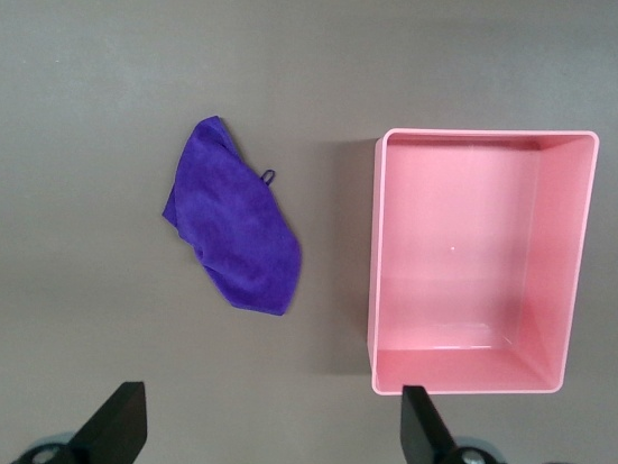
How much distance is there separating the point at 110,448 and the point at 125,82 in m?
0.523

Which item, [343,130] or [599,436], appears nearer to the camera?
[343,130]

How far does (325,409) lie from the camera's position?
64.9 centimetres

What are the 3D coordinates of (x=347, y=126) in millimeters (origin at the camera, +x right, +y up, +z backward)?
(49, 136, -563)

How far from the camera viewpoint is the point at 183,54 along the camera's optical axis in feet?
1.772

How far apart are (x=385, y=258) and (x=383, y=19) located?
0.306 meters

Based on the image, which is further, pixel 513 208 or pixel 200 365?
pixel 200 365

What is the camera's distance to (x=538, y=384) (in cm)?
54.6

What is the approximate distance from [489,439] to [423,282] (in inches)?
11.23

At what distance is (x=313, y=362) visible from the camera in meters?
0.633

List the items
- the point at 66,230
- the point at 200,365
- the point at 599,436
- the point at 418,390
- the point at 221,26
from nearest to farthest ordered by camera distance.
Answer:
the point at 418,390
the point at 221,26
the point at 66,230
the point at 200,365
the point at 599,436

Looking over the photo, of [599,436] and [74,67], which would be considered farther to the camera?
[599,436]

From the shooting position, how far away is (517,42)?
1.792 feet

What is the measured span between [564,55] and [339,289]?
42.0 cm

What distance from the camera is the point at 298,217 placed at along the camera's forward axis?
58.8 centimetres

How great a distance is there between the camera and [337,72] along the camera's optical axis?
54.9 centimetres

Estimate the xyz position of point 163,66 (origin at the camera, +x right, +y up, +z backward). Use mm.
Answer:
(-183, 207, -543)

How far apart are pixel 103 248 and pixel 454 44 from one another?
533 mm

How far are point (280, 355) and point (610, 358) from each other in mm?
491

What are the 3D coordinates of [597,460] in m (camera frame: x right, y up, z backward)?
(0.456, -0.360, -0.679)

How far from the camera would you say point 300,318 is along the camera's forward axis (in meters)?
0.618

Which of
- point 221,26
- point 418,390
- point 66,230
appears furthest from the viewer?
point 66,230

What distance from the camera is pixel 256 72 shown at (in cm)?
54.7
